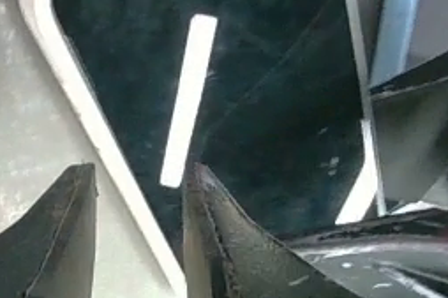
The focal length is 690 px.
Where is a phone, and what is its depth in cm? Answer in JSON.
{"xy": [207, 20], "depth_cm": 17.2}
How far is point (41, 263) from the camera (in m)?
0.090
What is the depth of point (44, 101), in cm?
18.1
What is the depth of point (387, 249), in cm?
17.2
